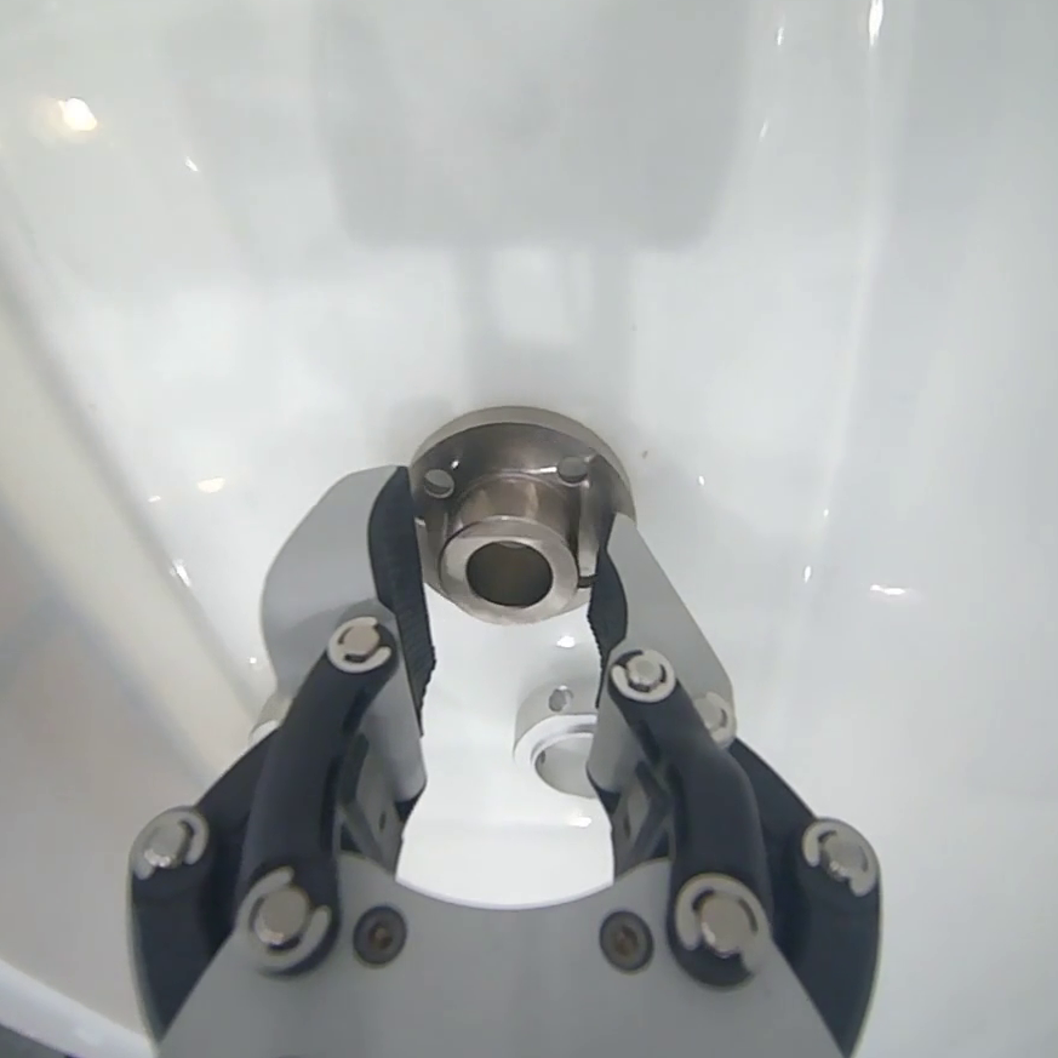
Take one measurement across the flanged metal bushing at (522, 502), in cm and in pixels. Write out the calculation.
True size ~ 4.7 cm
Edges: (508, 407), (541, 619)
Apparent size = sqrt((541 - 508)**2 + (619 - 407)**2) = 215 px
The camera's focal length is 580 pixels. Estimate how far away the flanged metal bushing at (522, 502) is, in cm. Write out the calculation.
Distance = focal length * true size / apparent size = 580 * 4.7 / 215 = 12.7 cm
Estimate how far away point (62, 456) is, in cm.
14.6
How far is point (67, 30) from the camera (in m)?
0.092
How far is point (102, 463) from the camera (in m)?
0.147
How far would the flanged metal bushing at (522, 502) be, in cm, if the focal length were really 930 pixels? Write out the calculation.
Distance = focal length * true size / apparent size = 930 * 4.7 / 215 = 20.3 cm
